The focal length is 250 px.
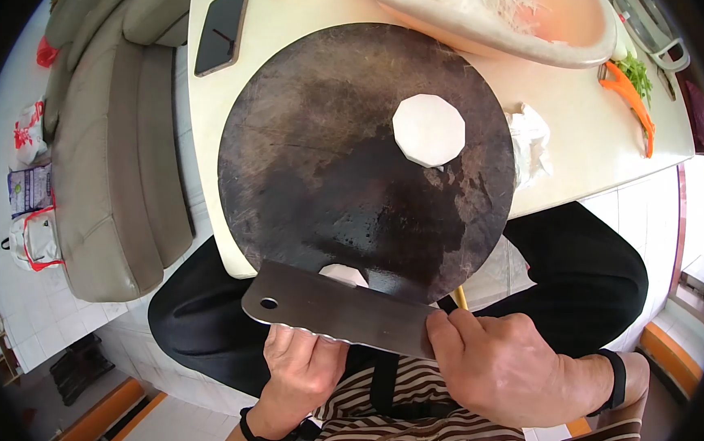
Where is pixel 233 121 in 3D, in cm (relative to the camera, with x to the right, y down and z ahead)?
(-12.9, -10.9, 23.6)

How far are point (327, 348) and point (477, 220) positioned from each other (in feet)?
0.581

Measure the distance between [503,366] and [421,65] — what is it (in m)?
0.254

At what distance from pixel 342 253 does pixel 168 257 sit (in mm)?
732

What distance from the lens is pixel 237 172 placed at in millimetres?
244

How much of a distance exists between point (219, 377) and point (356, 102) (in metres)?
0.363

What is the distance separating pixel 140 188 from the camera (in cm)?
61.6

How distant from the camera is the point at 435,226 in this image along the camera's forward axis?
0.739ft

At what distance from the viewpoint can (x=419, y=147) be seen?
7.27 inches

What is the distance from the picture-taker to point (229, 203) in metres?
0.252

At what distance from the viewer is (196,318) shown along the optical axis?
240 millimetres

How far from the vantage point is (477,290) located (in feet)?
2.374

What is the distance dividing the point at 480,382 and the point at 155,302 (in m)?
0.356

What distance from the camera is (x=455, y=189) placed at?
0.217 meters

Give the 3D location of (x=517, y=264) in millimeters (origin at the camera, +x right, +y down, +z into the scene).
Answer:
(551, 141, 693)

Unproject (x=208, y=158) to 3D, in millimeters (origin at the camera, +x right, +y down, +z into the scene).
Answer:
(-194, -85, 292)

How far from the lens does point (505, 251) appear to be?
0.691m

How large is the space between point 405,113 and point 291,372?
0.223 m
